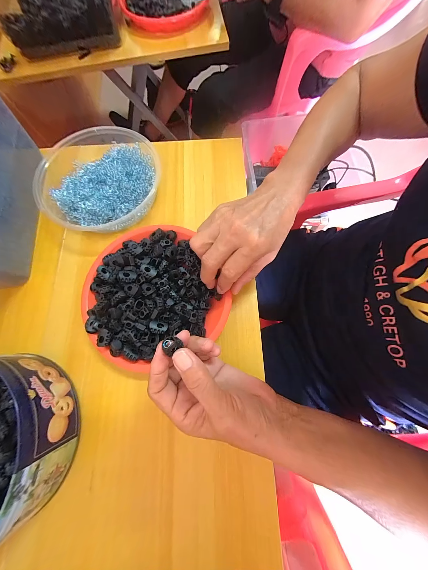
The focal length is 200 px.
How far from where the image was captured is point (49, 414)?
21.8cm

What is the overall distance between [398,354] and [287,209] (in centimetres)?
20.0

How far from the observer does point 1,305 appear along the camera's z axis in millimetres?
293

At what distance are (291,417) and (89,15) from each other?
0.86 metres

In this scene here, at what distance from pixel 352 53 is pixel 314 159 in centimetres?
65.0

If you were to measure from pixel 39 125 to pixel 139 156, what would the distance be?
1179mm

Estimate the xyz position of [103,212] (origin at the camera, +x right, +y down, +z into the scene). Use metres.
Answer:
(-0.165, -0.108, 0.298)

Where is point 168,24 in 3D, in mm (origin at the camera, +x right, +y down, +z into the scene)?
(-111, -632, 484)

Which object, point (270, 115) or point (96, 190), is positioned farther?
point (270, 115)

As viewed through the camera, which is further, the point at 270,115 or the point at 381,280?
the point at 270,115

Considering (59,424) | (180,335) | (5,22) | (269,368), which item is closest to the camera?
(180,335)

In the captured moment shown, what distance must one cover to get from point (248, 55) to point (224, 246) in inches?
30.01

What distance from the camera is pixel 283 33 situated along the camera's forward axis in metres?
0.54

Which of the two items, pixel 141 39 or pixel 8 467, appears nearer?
pixel 8 467

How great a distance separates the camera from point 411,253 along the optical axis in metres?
0.20

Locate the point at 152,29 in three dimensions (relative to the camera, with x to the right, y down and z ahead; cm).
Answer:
(-15.7, -64.9, 50.6)

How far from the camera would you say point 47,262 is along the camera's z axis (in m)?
0.31

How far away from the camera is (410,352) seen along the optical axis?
24.3cm

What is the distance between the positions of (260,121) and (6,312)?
0.76m

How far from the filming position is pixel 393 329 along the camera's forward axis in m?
0.22

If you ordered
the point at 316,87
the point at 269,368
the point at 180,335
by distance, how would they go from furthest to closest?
the point at 316,87, the point at 269,368, the point at 180,335

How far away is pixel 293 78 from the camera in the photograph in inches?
22.28

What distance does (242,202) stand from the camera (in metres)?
0.23
